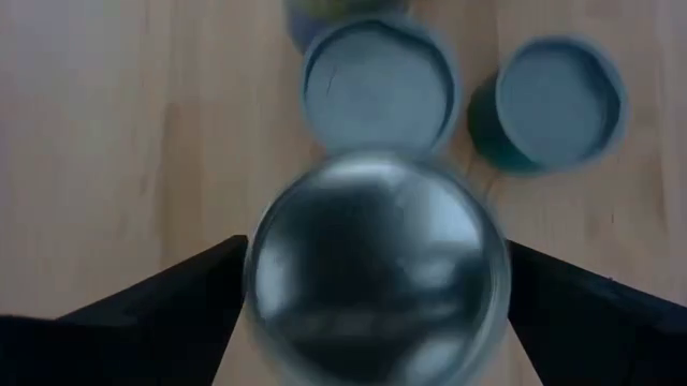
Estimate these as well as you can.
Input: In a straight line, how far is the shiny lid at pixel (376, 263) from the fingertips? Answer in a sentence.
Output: The separation between the fingertips and the shiny lid at pixel (376, 263) measures 25 mm.
